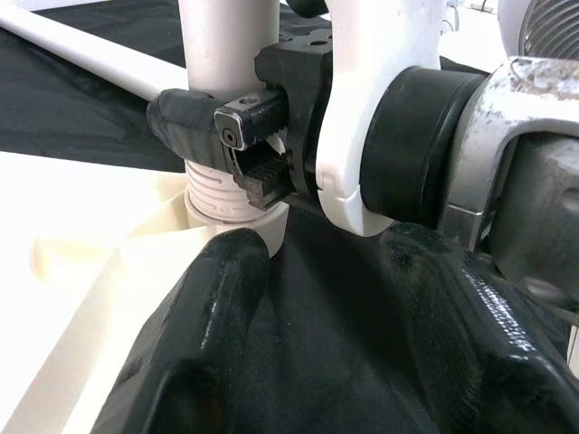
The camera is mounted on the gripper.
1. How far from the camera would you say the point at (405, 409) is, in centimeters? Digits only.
13.6
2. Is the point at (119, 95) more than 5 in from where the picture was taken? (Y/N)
Y
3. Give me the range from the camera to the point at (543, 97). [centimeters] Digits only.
7.3
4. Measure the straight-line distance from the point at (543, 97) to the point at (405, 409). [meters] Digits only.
0.115
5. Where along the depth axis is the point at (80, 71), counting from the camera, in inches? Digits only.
12.9
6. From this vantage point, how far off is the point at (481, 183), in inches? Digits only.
3.2
